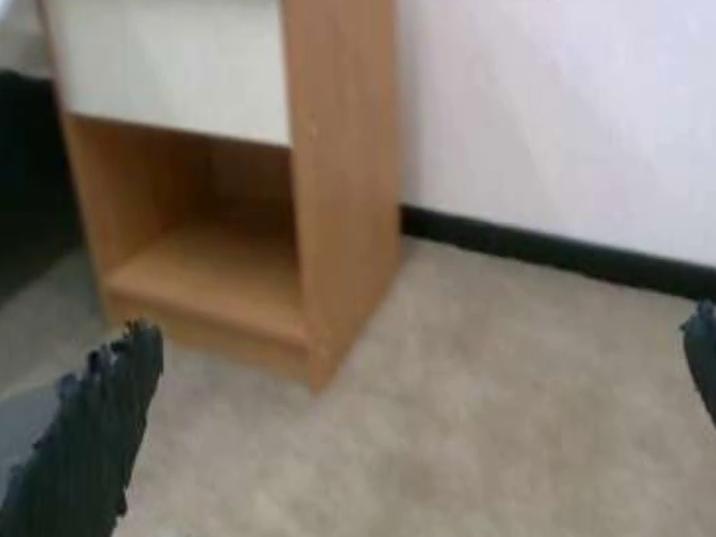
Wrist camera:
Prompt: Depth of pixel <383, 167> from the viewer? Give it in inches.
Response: 41

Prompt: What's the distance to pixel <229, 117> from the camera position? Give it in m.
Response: 0.82

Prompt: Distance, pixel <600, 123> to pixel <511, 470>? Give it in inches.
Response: 18

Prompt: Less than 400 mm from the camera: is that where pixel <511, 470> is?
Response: no

